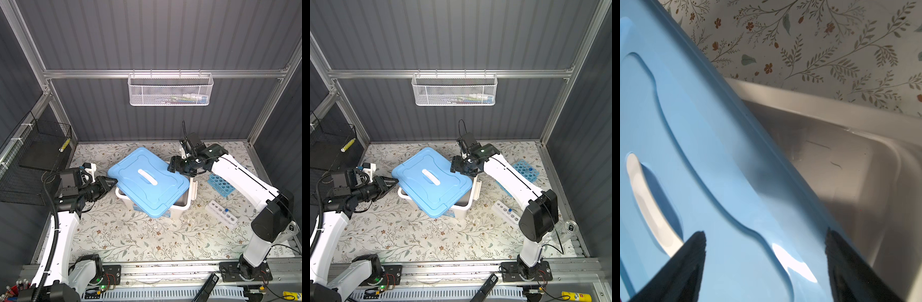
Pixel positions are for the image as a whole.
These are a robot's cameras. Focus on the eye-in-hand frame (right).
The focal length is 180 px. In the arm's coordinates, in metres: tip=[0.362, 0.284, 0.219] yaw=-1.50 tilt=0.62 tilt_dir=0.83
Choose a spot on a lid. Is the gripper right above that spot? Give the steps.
Lid: pixel (685, 148)
Where the gripper would land: (775, 227)
Error right in the picture ≈ -0.075 m
Error up in the picture ≈ 0.041 m
Picture right, in the arm's axes = (cos(yaw), sin(yaw)) = (cos(-1.50), sin(-1.50)) = (0.071, -0.997)
Picture up, in the arm's axes = (-sin(yaw), cos(yaw)) = (0.997, 0.071)
Move = error right × picture right + error up × picture up = -0.075 × (0.071, -0.997) + 0.041 × (0.997, 0.071) = (0.036, 0.078) m
Target = tip + move = (0.362, 0.284) + (0.036, 0.078) = (0.398, 0.362) m
Length of the move = √(0.036² + 0.078²) = 0.086 m
Lined up (within 0.02 m)? 0.086 ≥ 0.02, so no
